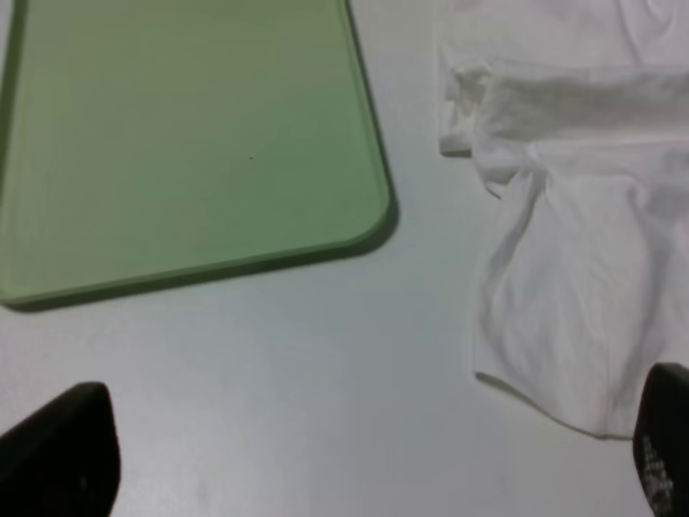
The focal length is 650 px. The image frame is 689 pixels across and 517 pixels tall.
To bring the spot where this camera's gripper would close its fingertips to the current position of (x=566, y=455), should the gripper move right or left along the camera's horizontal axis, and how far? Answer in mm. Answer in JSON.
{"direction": "right", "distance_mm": 104}

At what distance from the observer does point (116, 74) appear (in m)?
0.471

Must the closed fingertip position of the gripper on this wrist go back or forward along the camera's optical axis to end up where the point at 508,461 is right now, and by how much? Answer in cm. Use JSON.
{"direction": "forward", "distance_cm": 20.3}

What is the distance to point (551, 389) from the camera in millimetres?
342

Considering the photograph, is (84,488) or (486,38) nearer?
(84,488)

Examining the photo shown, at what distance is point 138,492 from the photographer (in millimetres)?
333

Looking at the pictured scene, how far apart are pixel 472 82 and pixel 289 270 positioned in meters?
0.169

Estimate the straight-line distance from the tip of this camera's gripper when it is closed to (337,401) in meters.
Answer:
0.228

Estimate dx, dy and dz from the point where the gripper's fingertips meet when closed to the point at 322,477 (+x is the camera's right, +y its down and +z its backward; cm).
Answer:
(-1.8, 7.8, -20.6)

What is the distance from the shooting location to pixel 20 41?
49.4 cm

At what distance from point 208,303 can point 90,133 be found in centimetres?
16.0

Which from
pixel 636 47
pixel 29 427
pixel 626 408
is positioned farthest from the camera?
pixel 636 47

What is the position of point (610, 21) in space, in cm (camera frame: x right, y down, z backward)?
(18.5, -17.2, -47.0)

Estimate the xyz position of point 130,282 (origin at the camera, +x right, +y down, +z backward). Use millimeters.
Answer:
(-130, 12, -386)

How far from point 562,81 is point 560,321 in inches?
5.91

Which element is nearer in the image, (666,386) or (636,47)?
(666,386)

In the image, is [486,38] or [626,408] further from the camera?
[486,38]

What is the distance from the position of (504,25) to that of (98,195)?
31.0 cm

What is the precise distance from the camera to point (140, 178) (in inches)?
16.74

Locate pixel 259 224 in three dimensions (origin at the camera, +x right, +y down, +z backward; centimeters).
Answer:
(-5.6, -2.4, -40.3)

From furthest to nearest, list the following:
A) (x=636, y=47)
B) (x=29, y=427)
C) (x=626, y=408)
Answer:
(x=636, y=47)
(x=626, y=408)
(x=29, y=427)

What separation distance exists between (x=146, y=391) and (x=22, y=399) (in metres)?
0.069

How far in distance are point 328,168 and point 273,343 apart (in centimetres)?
12.2

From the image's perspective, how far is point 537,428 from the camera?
335 mm

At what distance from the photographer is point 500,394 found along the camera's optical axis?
0.344m

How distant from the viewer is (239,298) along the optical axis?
14.99 inches

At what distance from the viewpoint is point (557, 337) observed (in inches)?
13.97
